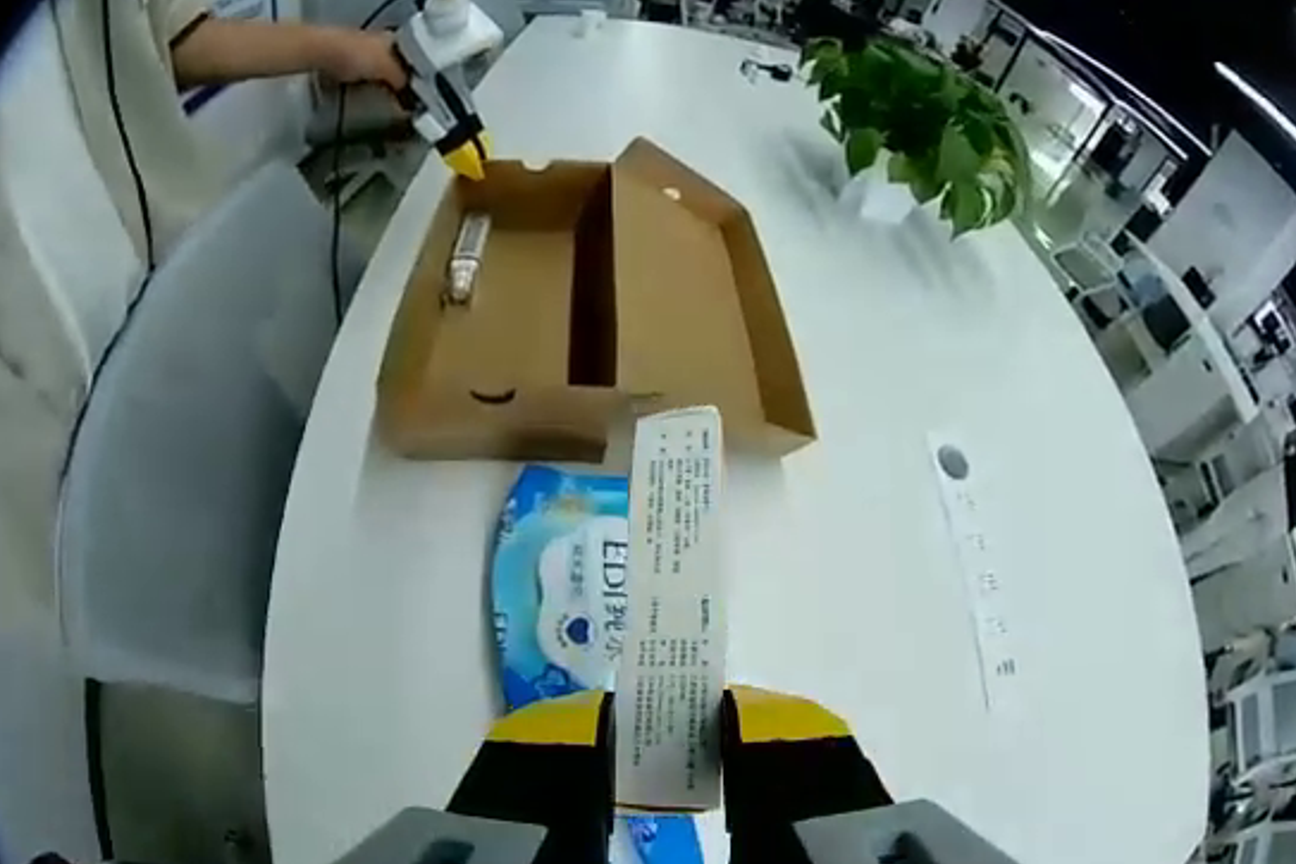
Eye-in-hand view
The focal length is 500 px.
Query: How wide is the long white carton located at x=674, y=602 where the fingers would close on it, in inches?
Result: 1.0 inches
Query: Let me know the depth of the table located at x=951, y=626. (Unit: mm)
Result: 366 millimeters
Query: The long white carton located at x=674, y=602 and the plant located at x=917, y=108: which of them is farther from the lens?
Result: The plant
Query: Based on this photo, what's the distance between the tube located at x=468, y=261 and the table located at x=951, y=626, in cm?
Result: 53.6 centimeters
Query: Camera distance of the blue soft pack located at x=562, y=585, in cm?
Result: 28.3 centimeters
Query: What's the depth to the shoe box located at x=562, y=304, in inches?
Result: 17.3 inches
